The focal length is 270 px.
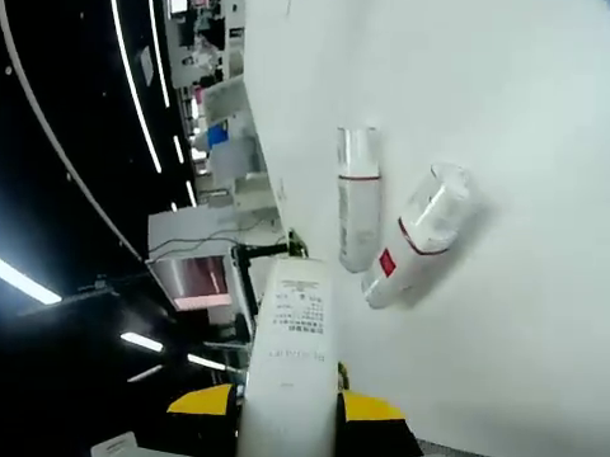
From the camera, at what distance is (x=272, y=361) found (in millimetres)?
94

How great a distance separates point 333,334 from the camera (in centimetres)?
10.8

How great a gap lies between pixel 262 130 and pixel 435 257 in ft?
2.19

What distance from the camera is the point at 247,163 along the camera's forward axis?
2.62 metres

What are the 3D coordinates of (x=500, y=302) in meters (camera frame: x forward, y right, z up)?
(0.106, 0.100, -0.033)

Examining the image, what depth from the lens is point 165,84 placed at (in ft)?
15.52

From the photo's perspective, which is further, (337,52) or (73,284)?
(73,284)

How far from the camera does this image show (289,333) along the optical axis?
104 millimetres

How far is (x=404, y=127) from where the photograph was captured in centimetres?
16.7

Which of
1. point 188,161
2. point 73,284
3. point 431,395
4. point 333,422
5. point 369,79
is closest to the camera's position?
point 333,422

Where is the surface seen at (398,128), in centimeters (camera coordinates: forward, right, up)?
(17.4, 6.6, 7.2)

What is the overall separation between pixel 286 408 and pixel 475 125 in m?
0.15

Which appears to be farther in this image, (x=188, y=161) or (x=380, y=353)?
(x=188, y=161)

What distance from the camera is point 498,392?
9.8 cm

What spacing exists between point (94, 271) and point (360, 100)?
365.2cm

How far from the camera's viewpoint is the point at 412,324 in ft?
0.61

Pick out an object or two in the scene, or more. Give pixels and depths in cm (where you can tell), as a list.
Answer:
- white bottle (289,370): 9.1 cm
- clear cap (439,210)
- white table (522,142)

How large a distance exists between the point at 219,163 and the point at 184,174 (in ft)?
11.80
